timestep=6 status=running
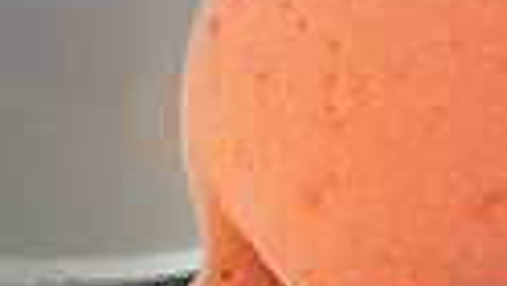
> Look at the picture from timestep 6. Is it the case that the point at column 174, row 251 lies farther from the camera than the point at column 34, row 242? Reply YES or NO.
YES.
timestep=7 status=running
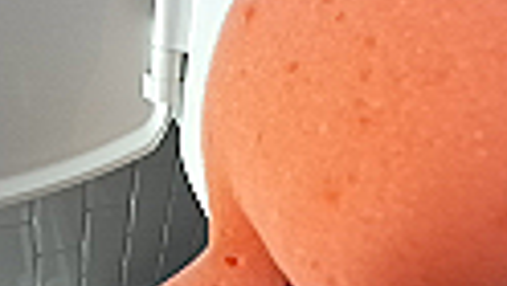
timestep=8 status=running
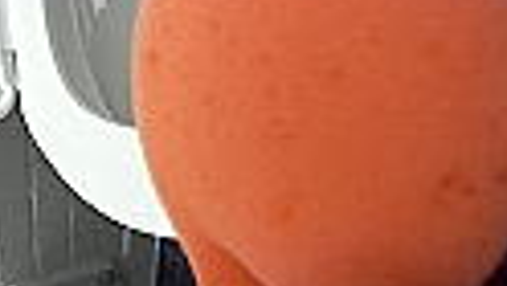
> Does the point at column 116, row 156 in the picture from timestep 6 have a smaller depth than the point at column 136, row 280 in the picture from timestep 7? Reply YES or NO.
YES.
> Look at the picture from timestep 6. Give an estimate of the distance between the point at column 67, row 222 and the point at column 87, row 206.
1.8 centimeters.
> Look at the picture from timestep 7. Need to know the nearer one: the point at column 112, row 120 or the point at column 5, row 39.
The point at column 5, row 39.
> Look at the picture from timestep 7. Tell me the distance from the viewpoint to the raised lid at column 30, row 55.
23.8 centimeters.
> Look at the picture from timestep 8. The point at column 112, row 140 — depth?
31.7 centimeters.
